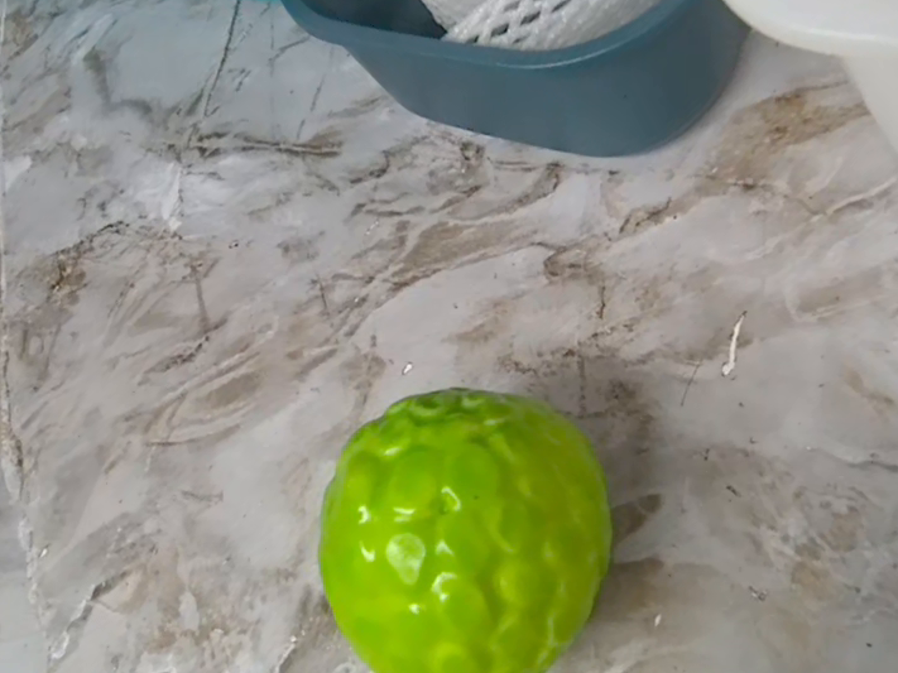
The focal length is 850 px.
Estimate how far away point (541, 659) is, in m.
0.203
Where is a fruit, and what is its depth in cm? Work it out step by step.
Pixel: (464, 547)
Opposite edges: (321, 530), (606, 567)
Apparent size = sqrt((606 - 321)^2 + (567 - 530)^2) = 287 px
Physical size: about 6.9 cm
Distance from the camera = focal length * physical size / apparent size = 850 * 6.9 / 287 = 20.4 cm
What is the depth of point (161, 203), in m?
0.363
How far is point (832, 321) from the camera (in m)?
0.245
